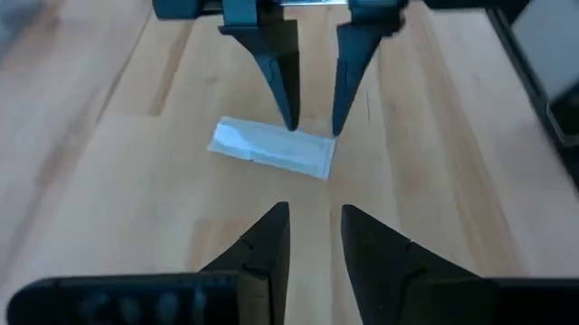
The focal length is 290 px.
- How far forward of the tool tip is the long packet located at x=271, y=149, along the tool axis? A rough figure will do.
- 11 cm
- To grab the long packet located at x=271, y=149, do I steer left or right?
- left
